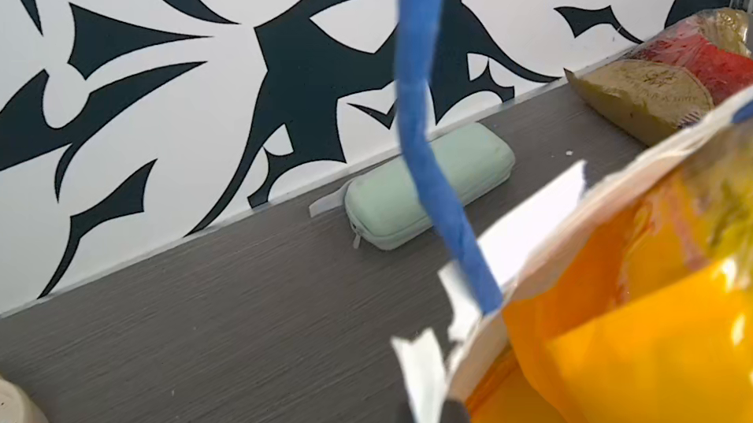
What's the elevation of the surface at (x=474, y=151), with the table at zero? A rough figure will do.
~41 mm.
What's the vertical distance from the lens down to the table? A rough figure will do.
~398 mm.
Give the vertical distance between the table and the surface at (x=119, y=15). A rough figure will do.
~216 mm.
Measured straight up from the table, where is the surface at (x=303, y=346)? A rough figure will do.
~0 mm.
